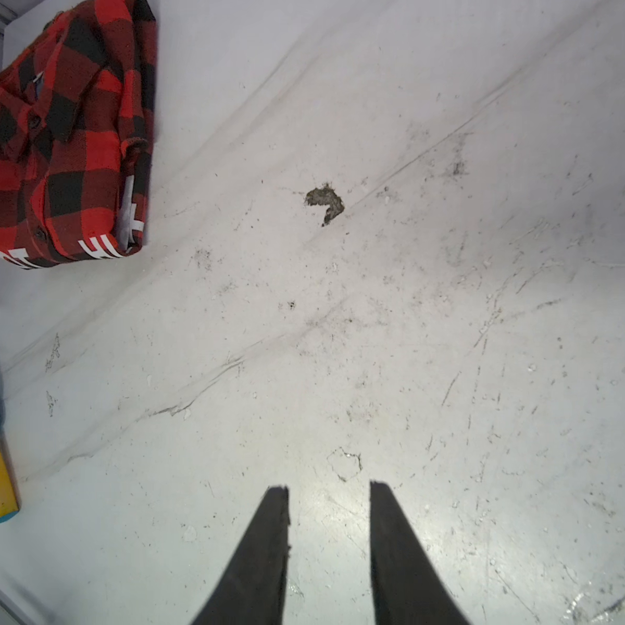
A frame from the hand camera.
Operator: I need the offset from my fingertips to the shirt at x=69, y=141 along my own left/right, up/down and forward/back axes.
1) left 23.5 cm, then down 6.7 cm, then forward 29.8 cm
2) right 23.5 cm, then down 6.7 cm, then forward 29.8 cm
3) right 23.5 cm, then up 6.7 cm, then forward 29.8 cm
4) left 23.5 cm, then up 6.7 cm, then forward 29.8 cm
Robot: 4
